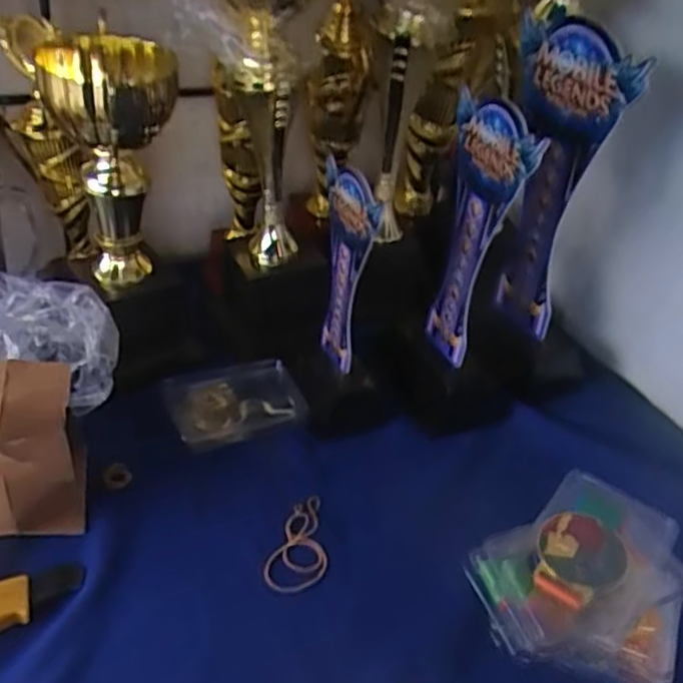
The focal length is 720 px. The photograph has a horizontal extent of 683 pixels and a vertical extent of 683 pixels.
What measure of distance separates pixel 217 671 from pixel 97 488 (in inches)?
6.36

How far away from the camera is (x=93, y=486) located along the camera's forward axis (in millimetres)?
506

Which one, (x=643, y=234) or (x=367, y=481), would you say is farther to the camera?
(x=643, y=234)

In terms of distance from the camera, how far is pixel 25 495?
17.59 inches

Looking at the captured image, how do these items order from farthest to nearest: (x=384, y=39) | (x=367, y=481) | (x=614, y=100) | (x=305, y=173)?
(x=305, y=173) > (x=384, y=39) > (x=367, y=481) > (x=614, y=100)

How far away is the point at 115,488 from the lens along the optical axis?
20.37 inches

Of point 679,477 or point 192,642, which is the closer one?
point 192,642

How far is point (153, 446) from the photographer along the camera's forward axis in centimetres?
55.4

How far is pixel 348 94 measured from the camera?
0.672m

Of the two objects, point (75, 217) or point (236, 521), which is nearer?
point (236, 521)

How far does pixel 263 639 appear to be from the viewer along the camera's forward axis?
435 mm

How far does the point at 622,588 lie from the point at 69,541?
13.56 inches

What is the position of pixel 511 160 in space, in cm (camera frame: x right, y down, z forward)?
(11.7, -12.4, 49.3)

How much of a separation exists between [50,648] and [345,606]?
0.571 ft

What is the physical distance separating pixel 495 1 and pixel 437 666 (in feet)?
1.739

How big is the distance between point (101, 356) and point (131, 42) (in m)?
0.240

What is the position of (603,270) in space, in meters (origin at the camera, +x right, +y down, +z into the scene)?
(0.242, -0.065, 0.665)

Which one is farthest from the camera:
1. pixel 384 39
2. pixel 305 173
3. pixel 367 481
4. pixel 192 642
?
pixel 305 173

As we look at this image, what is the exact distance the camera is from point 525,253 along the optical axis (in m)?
0.621

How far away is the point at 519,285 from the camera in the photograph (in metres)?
0.644

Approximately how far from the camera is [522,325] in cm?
65.8

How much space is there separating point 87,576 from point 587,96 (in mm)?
469

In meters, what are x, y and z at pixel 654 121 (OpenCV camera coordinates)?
(0.251, -0.177, 0.577)
